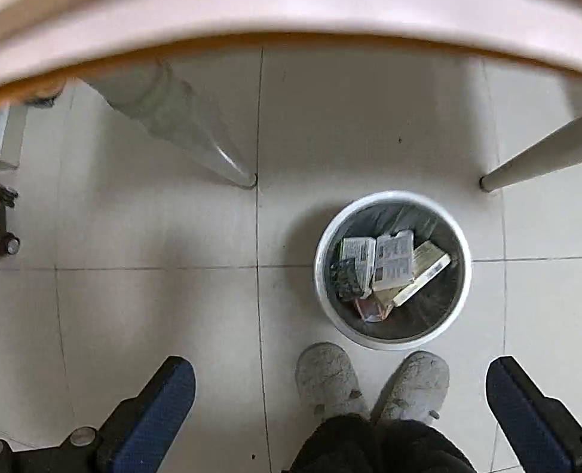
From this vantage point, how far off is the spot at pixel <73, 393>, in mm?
806 millimetres
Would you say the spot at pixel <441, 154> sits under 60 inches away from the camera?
yes
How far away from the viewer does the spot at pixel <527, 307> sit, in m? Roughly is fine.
0.76 metres
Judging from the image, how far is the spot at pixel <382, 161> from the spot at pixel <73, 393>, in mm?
988 millimetres
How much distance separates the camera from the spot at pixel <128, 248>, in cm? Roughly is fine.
84 centimetres
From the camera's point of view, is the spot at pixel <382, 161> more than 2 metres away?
no
